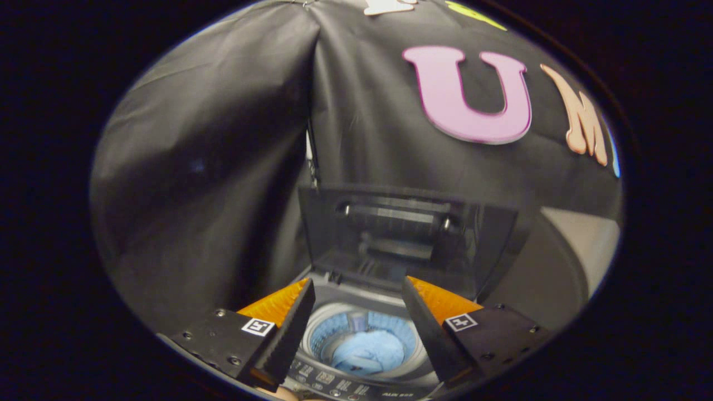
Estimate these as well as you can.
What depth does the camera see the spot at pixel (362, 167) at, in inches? The depth is 17.7 inches.
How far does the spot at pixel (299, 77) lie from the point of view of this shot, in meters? That's 0.334 meters.
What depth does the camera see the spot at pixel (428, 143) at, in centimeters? Around 35.5 centimeters.
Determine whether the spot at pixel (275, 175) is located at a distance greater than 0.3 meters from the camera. Yes.
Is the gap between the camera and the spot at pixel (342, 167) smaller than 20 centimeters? No.
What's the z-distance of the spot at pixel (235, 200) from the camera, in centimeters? Roughly 33.5 centimeters.
